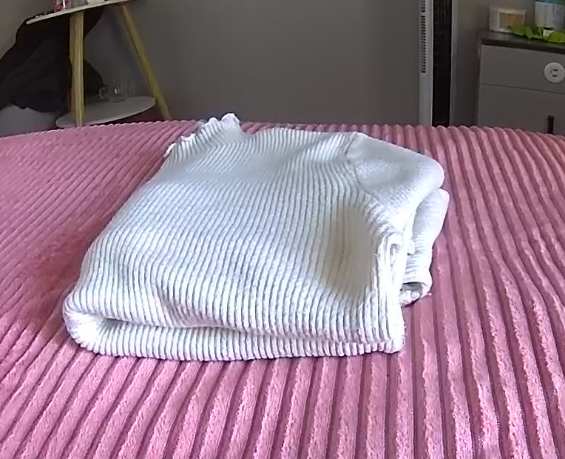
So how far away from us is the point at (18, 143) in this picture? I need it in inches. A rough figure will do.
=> ~31in
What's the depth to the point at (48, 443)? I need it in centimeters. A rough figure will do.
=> ~23cm
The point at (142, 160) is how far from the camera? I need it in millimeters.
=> ~612mm
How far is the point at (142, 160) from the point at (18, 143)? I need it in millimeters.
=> ~319mm
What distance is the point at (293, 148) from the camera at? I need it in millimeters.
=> ~433mm
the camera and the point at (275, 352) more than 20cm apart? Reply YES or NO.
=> YES
